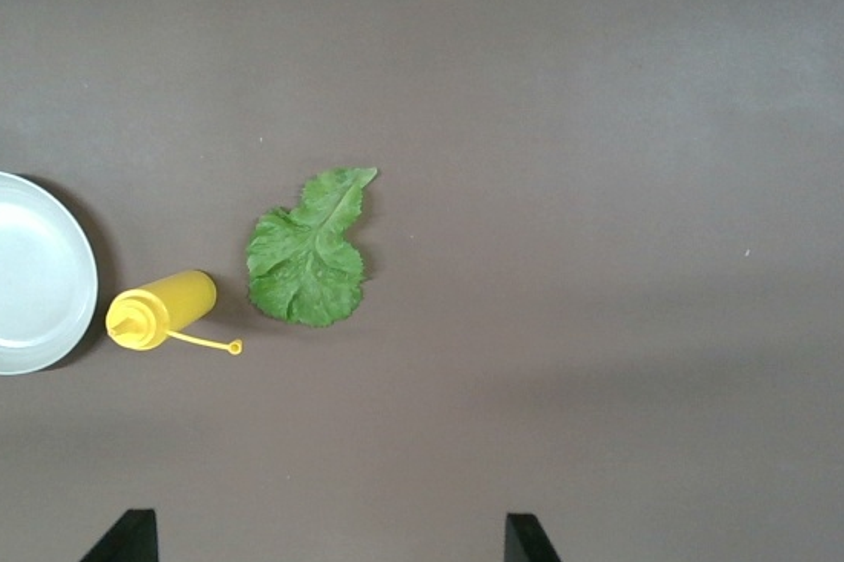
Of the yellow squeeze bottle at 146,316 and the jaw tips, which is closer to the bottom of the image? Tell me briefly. The jaw tips are nearer the bottom of the image than the yellow squeeze bottle at 146,316.
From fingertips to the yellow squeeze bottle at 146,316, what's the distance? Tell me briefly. roughly 33 cm
